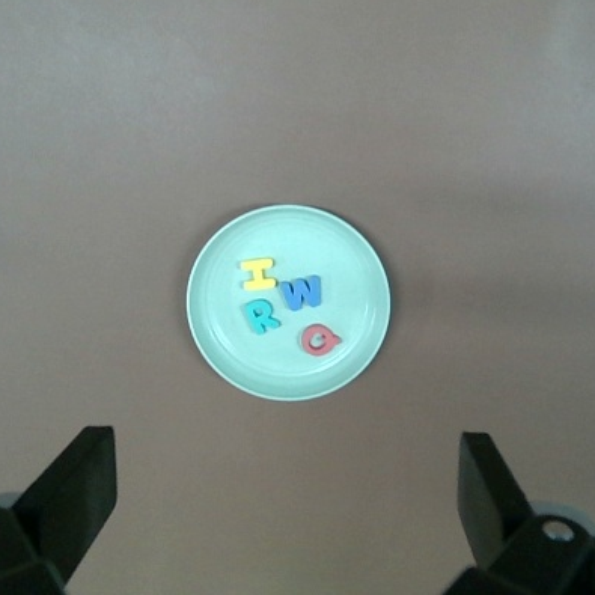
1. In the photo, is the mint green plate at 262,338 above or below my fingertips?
above
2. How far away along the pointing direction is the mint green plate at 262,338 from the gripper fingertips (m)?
0.427
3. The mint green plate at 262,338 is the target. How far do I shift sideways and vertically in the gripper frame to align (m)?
0.054 to the left, then 0.076 down
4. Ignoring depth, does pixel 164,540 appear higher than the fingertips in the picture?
no
